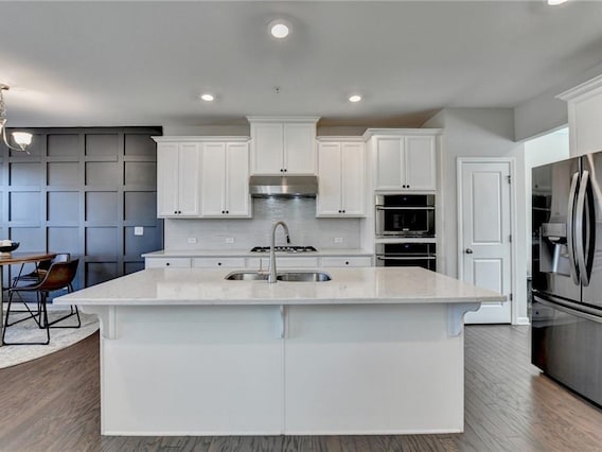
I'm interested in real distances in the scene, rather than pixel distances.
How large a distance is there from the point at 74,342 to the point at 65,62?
2714mm

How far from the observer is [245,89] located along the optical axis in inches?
135

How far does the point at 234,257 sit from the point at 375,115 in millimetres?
2556

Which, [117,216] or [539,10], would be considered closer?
[539,10]

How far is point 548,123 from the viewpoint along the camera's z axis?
11.5 ft

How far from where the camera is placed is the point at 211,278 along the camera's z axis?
2252mm

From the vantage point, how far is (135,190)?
4774 mm

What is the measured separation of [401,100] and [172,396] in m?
3.59

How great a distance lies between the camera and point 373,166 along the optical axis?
13.5ft

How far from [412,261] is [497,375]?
59.8 inches

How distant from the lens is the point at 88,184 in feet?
15.8

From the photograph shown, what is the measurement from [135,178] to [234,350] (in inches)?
148

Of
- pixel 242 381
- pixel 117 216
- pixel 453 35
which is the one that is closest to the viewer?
pixel 242 381

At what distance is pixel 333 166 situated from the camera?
4385 millimetres

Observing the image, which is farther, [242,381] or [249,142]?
[249,142]

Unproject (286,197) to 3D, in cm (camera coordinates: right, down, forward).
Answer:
(-20, -39, 460)

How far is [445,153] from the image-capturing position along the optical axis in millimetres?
4028

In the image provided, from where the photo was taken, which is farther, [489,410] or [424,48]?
[424,48]

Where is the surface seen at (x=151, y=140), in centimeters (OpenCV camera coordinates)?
(-215, -122, 476)

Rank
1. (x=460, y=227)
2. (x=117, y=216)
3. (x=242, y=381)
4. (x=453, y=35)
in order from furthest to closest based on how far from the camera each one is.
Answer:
(x=117, y=216) → (x=460, y=227) → (x=453, y=35) → (x=242, y=381)

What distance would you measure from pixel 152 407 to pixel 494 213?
404 cm

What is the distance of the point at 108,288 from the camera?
187 cm

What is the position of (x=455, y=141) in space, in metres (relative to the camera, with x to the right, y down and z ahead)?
(1.90, -1.04, 4.05)
